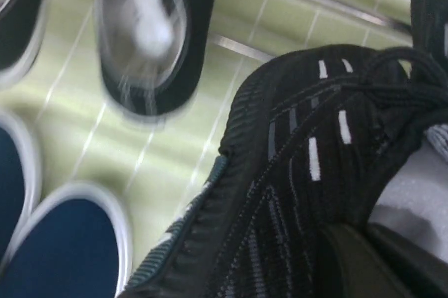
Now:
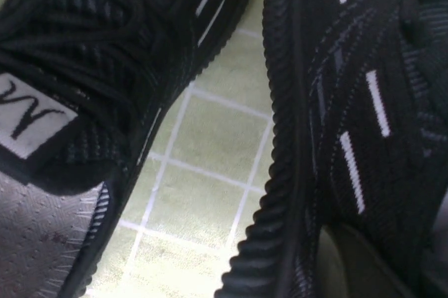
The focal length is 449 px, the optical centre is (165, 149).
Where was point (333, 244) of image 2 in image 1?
on the gripper
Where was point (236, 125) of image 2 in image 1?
out of view
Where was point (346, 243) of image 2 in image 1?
on the gripper
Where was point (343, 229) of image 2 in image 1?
on the gripper
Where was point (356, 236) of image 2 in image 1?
on the gripper
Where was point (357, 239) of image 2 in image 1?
on the gripper
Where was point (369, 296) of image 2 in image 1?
on the gripper
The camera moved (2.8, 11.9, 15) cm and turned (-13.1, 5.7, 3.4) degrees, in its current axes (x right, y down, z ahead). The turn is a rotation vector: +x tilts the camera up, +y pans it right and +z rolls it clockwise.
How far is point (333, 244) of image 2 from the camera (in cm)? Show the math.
In image 1: it moves with the camera, so can't triangulate
Depth ≈ 10.1 cm
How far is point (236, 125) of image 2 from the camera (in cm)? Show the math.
In image 1: out of view, so can't triangulate
Depth ≈ 24.2 cm
